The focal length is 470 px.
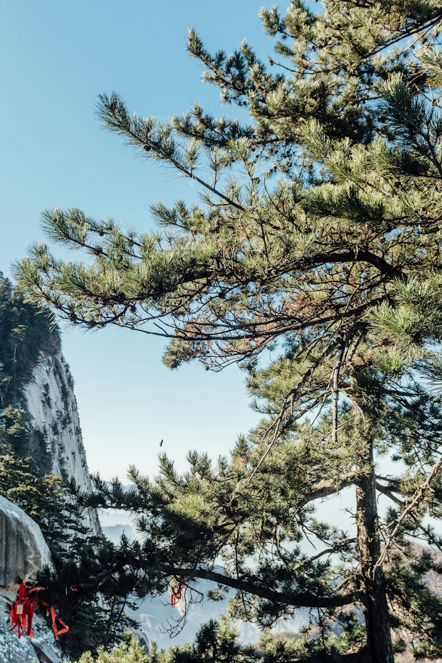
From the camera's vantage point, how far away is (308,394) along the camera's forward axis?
679 cm

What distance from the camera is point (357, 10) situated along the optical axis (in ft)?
16.2

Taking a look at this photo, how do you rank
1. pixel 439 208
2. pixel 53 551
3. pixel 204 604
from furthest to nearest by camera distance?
1. pixel 53 551
2. pixel 204 604
3. pixel 439 208

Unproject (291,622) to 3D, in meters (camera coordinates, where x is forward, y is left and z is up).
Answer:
(6.24, -0.98, -4.04)

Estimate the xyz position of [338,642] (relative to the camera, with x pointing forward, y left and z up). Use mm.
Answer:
(7108, -1861, -4924)

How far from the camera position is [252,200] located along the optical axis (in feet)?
13.3

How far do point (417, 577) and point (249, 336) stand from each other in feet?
17.1

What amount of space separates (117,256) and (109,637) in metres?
3.43

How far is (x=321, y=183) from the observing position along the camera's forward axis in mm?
5128

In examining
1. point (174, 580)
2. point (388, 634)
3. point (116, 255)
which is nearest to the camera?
point (116, 255)

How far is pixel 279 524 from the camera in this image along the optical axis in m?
5.54

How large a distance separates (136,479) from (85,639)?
59.1 feet

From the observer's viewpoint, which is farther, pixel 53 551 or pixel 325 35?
pixel 53 551

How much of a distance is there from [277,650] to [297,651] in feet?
1.05

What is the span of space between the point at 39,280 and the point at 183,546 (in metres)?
3.24

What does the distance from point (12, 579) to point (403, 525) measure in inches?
671

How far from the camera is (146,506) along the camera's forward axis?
5.26m

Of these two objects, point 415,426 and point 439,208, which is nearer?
point 439,208

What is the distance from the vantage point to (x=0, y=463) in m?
20.9

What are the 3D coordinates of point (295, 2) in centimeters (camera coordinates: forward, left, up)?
(567, -86, 377)

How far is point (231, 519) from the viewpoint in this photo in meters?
5.43

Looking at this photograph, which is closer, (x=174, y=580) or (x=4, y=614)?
(x=174, y=580)

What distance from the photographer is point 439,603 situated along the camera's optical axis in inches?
258
